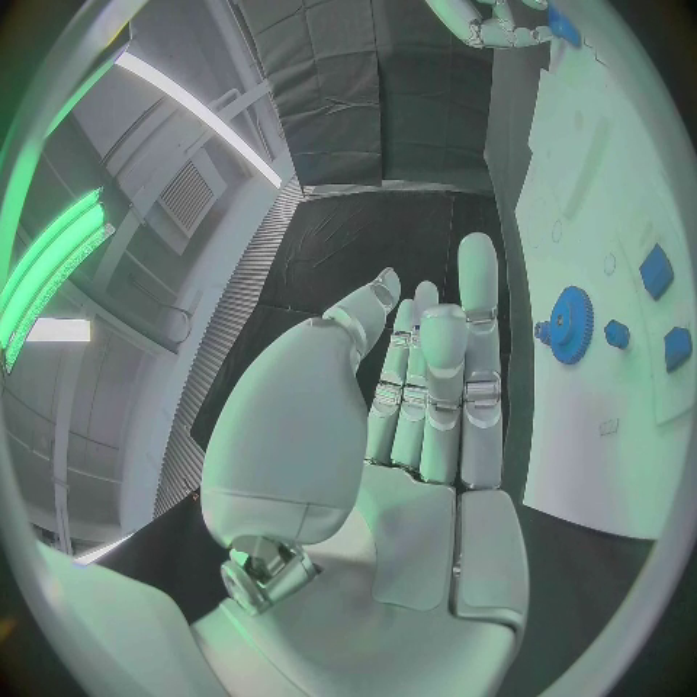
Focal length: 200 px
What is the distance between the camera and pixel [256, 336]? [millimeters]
It's roughly 1051 mm from the lens.
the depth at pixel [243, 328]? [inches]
43.9 in.
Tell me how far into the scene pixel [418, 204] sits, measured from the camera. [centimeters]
It's 93.4 cm away.
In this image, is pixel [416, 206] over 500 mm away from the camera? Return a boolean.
True
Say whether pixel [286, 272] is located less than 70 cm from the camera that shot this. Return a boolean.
False
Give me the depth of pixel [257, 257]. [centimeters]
Looks like 131.5 cm.
